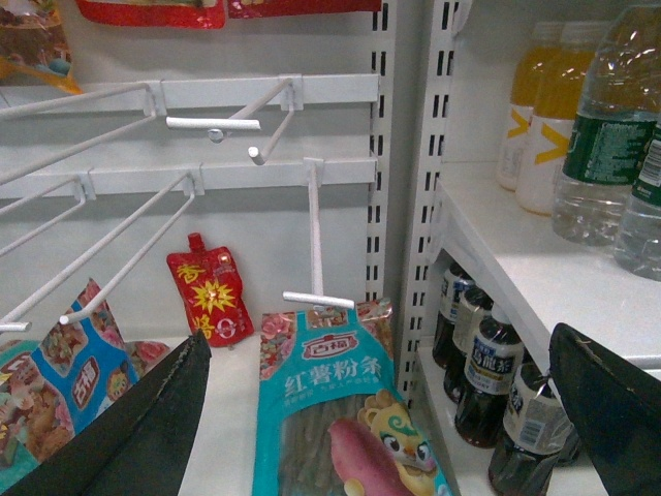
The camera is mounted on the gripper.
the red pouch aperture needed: 91 millimeters
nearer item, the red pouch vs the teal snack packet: the teal snack packet
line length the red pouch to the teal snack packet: 256 millimeters
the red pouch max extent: 177 millimeters
